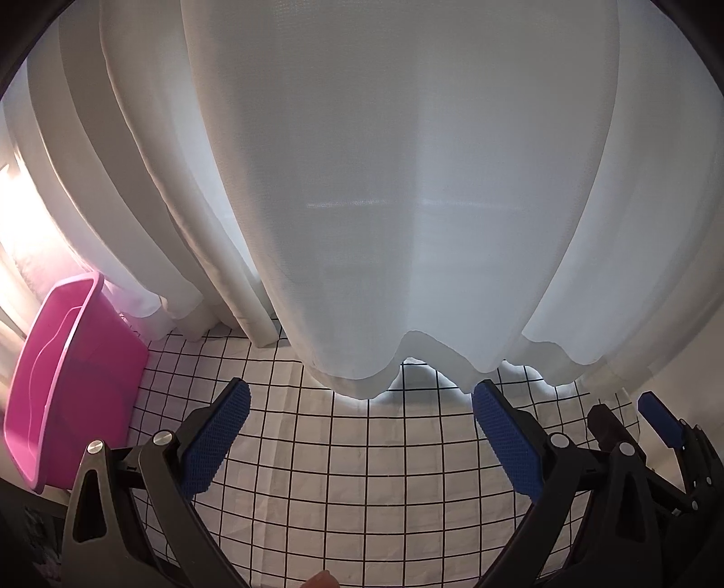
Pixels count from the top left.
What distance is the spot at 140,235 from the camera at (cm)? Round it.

Somewhere near 25 centimeters.

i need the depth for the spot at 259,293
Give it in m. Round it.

The camera is 0.38 meters from the spot at 259,293.

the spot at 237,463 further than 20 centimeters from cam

yes

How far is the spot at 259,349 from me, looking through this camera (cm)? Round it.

Maybe 39 centimeters.

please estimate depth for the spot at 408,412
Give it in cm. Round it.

About 33 centimeters from the camera.

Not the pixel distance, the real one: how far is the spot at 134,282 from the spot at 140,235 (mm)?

Roughly 116 millimeters.

